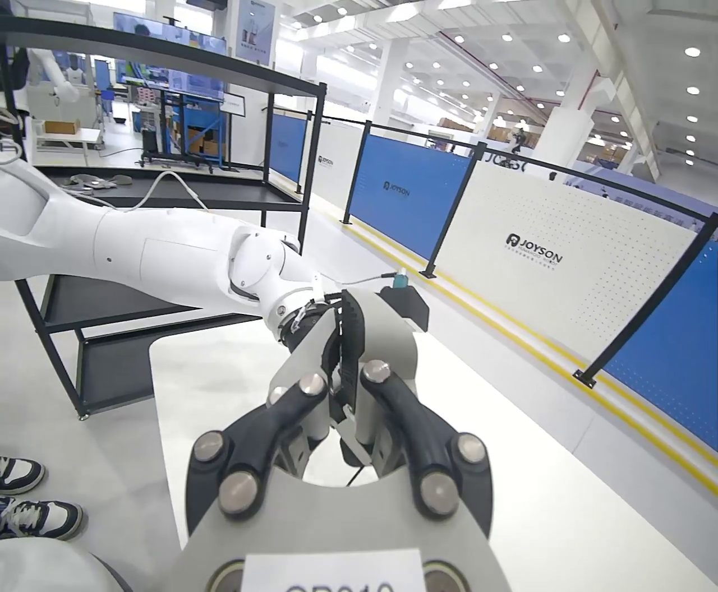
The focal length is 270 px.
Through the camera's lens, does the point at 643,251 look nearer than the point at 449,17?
Yes

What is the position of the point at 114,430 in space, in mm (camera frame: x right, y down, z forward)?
(-757, 461, 802)

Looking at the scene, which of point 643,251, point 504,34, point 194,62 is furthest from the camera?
point 504,34

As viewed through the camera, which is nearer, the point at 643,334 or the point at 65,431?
the point at 65,431

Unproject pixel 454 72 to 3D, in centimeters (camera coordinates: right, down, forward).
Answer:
(175.8, -375.4, 467.8)

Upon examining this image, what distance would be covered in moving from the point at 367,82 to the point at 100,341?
489.9cm

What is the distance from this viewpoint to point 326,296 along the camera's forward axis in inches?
11.94

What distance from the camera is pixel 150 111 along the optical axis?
2.68 m

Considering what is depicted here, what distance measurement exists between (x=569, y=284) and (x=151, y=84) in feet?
12.63

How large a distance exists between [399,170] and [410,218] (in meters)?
0.33

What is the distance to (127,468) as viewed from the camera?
0.73 m

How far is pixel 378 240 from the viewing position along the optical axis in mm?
2056

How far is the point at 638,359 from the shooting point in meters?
1.28

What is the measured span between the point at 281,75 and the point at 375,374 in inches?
32.36

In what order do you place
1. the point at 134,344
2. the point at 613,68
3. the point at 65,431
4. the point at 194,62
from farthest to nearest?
1. the point at 613,68
2. the point at 134,344
3. the point at 65,431
4. the point at 194,62

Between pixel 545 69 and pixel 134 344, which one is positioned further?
pixel 545 69

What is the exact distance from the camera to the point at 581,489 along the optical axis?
0.41 m

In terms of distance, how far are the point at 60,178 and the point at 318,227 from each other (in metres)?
1.65

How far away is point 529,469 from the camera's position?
0.42 meters

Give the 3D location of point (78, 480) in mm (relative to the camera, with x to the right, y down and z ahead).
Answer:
(-743, 529, 650)

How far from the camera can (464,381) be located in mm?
556

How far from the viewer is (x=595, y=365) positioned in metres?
1.39

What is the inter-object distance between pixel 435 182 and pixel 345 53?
144.32 inches
